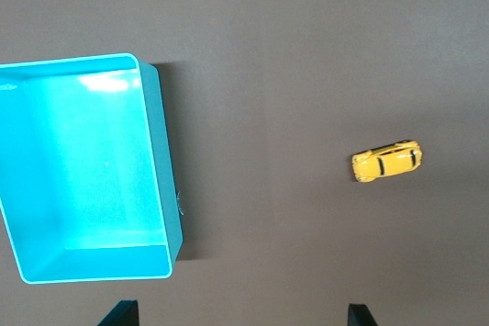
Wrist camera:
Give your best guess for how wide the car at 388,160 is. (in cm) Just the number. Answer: 4.8
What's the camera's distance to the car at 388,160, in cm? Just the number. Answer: 54.0
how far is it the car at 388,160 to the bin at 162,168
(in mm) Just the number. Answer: 343
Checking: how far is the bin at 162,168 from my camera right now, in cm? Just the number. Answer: 54.0
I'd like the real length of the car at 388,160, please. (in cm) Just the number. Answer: 10.8
